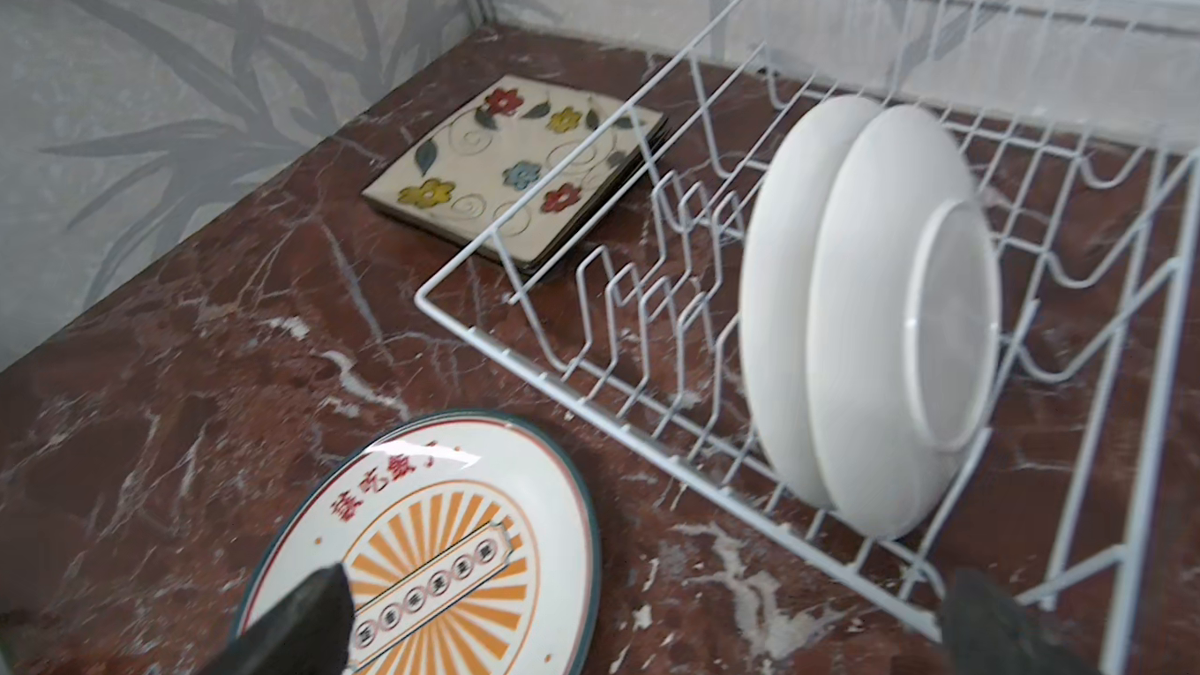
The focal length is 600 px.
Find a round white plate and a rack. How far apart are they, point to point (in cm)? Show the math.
Round white plate: at (779, 246), depth ≈ 24.5 cm
Rack: at (1068, 81), depth ≈ 52.6 cm
Gap in the image plane ≈ 35.2 cm
Depth gap = 52.6 − 24.5 = 28.1 cm
Straight-line distance = √(gap in the image plane² + depth gap²) = √(35.2² + 28.1²) = 45.0 cm
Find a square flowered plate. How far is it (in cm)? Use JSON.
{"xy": [456, 180], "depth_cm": 54.7}
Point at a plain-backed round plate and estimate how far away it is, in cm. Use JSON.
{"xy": [903, 320], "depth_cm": 24.5}
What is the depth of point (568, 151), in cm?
55.4
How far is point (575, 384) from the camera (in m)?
0.423
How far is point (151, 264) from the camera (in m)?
0.655
